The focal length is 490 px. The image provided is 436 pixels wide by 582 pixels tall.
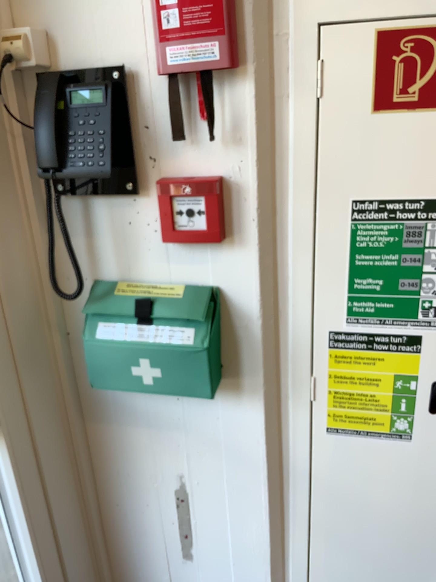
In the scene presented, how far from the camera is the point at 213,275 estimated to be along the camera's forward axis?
1101mm

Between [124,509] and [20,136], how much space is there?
105 cm

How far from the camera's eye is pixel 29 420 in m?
1.15

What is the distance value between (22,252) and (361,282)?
75 cm

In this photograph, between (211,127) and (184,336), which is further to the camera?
(184,336)

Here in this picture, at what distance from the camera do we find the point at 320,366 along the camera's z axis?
1159 millimetres

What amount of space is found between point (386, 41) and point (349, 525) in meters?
1.16

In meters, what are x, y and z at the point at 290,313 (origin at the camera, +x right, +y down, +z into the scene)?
(0.17, 0.07, 1.13)

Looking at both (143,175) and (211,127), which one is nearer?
(211,127)

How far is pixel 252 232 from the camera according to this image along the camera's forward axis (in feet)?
3.41

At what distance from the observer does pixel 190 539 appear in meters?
1.42

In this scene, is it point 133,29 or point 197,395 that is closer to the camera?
point 133,29

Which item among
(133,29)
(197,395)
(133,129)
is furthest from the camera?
(197,395)

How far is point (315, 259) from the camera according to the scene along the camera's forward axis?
107cm

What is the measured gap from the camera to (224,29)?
2.91 ft

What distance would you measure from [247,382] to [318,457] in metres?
0.29

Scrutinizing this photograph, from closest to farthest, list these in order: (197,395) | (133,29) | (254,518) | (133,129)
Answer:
1. (133,29)
2. (133,129)
3. (197,395)
4. (254,518)

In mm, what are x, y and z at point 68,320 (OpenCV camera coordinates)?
(-372, 90, 1229)

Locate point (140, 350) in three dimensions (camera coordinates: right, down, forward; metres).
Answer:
(-0.17, 0.15, 1.09)

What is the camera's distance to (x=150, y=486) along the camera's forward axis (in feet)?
4.52

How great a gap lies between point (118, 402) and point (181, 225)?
0.54m

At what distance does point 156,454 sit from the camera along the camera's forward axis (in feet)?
4.36

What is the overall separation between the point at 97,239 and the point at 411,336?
74 cm
